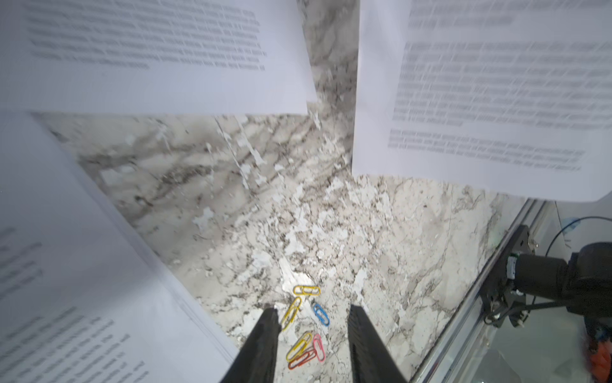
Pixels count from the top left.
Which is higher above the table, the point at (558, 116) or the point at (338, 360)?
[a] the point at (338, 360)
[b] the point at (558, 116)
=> b
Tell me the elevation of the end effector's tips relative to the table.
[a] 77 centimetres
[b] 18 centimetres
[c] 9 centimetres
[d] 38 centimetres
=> c
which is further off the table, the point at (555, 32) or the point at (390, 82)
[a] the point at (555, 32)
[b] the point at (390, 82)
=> a
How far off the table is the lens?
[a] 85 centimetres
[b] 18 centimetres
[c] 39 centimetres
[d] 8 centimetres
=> b
